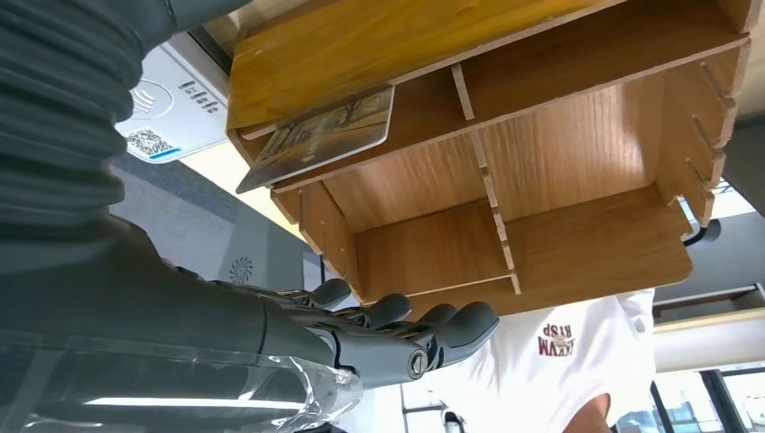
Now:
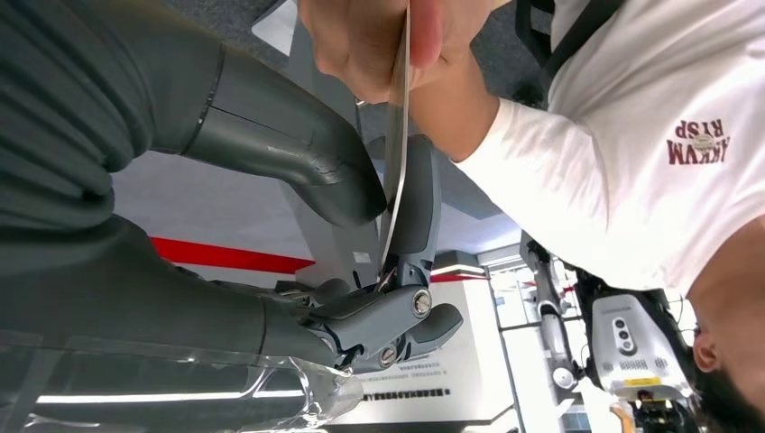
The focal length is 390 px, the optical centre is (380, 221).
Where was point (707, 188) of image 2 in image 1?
[563, 373]
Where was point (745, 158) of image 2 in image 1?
[583, 354]
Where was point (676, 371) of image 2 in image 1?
out of view
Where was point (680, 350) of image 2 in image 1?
out of view
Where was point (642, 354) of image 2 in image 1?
out of view
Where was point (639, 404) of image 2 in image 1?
out of view
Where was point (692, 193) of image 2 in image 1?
[552, 376]
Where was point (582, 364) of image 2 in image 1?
out of view
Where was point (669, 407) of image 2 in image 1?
out of view
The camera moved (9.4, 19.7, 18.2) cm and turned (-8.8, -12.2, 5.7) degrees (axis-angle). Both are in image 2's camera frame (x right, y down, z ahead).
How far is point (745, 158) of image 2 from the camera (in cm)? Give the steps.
In image 1: (583, 354)
Lens distortion: small
With the camera's turn undone = (583, 354) rotated by (8.8, 12.2, -5.7) degrees = (704, 278)
Shift in y = 278 - 158 = 120 px
Pixels from centre = 278 - 221 = 57 px
Depth = (focal length · move down - pixels from centre · move ahead) / shift = (390 · 19.7 - 57 · 18.2) / 120 = (7683 - 1037.4) / 120 = 6645.6 / 120 = 55.4 cm
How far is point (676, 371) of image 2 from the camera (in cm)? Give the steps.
In image 1: out of view, so can't triangulate
Estimated depth ≈ 136.9 cm
